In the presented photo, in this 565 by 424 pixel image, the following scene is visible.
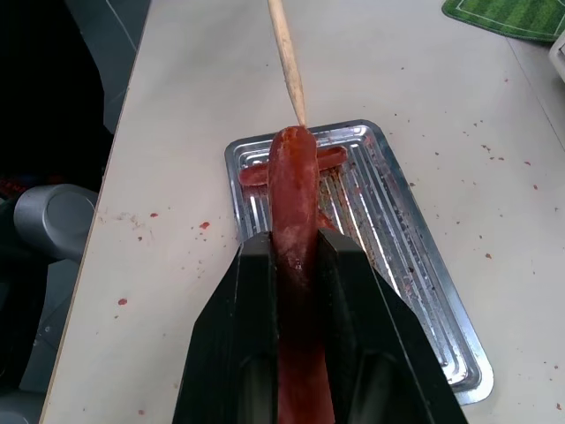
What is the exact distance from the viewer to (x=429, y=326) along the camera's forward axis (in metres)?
0.223

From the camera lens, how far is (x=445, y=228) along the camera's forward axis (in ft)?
0.851

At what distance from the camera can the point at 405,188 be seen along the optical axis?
10.64 inches

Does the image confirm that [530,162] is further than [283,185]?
Yes

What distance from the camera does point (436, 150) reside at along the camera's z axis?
0.295 meters

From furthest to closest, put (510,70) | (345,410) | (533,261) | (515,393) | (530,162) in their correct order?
1. (510,70)
2. (530,162)
3. (533,261)
4. (515,393)
5. (345,410)

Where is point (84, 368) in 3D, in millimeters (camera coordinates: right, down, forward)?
(-124, 102, 222)

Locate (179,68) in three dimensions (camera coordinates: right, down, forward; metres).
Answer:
(-0.098, -0.144, 0.353)

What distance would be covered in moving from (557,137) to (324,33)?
244mm

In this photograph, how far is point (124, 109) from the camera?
0.328 metres

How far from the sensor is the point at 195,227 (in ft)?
0.874

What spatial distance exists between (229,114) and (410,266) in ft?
0.662

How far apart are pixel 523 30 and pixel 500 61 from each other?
0.188 ft

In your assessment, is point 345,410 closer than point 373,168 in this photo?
Yes

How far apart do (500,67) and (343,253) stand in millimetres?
375

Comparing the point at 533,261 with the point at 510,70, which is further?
the point at 510,70

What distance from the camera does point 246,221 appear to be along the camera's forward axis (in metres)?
0.262

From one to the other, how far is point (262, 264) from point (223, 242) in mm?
186

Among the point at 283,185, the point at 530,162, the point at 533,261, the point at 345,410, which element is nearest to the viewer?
the point at 345,410

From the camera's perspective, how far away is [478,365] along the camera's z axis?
0.207 m

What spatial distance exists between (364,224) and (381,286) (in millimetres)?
195

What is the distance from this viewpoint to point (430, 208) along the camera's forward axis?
0.268 m

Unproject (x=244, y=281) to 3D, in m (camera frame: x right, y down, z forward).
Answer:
(-0.006, 0.014, 0.071)
